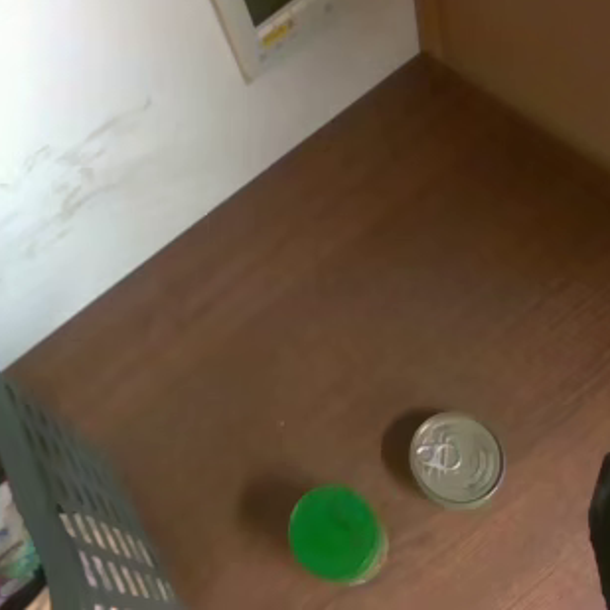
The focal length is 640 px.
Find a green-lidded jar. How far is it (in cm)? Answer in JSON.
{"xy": [338, 539], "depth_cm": 47.1}
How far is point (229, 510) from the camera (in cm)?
58.4
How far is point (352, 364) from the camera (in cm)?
62.2
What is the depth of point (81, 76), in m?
0.553
